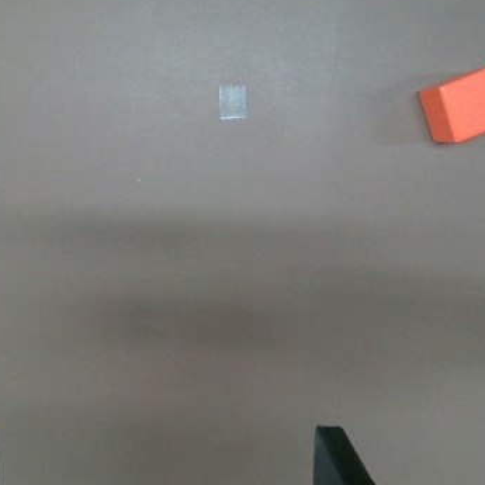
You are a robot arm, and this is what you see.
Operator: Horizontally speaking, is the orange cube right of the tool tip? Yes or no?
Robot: Yes.
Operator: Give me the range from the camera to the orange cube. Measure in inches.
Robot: Approximately 17.6 in.
